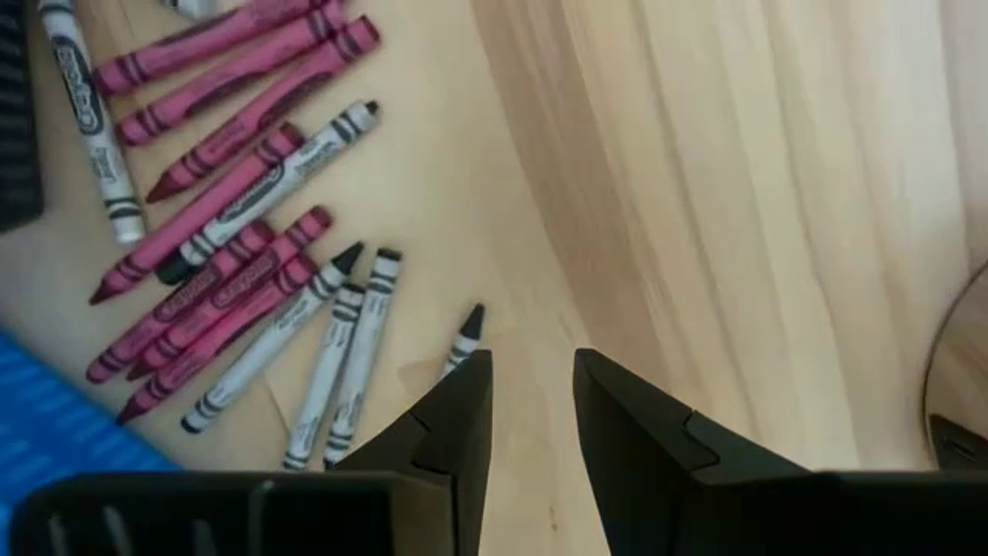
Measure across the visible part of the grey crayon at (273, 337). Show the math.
Physical size ≈ 9.2 cm
Endpoints: (187, 431), (362, 243)
Size in the image = sqrt((362 - 187)^2 + (431 - 243)^2) = 257 px
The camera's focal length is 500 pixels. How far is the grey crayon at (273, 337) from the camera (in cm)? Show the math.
Depth = focal length * physical size / size in the image = 500 * 9.2 / 257 = 17.9 cm
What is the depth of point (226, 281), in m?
0.166
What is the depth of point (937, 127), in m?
0.170
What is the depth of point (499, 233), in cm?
17.1
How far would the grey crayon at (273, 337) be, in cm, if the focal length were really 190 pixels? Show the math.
Depth = focal length * physical size / size in the image = 190 * 9.2 / 257 = 6.8 cm
